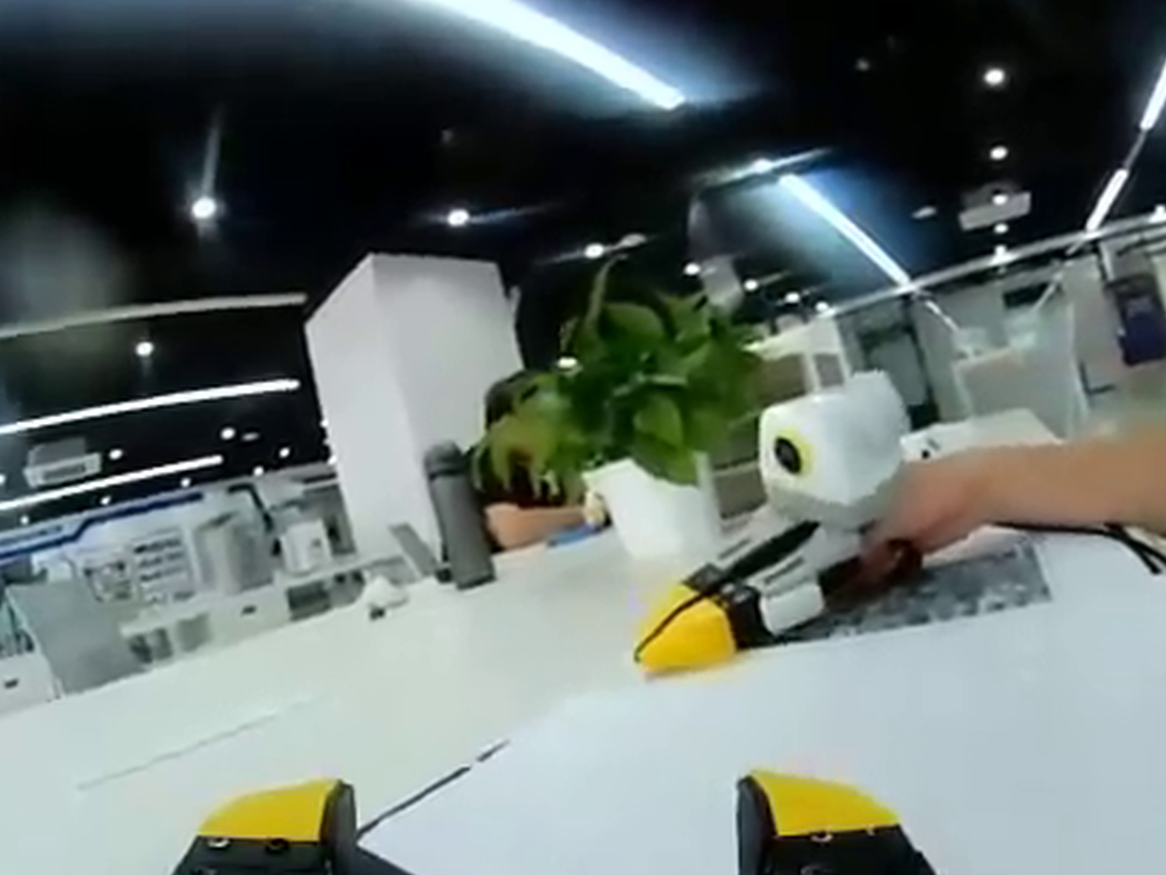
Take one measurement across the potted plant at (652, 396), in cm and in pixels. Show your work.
True size ≈ 28.3 cm
Edge pixels: (596, 494), (707, 303)
Size in the image = √((707 - 596)² + (494 - 303)²) = 221 px
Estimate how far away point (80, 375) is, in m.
3.77
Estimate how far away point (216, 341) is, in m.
4.36
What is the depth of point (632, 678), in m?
0.33
